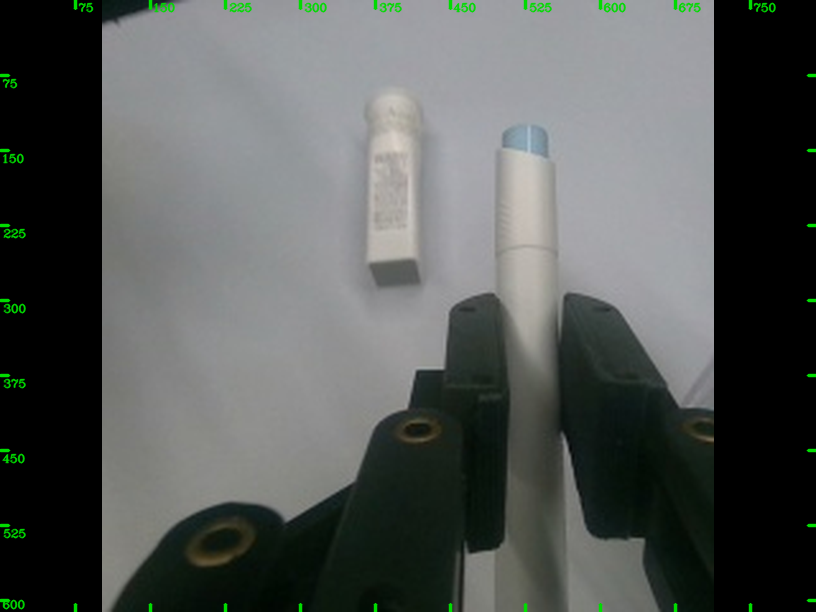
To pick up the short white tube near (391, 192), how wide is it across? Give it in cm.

2.0 centimetres

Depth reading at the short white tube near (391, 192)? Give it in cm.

21.6 centimetres

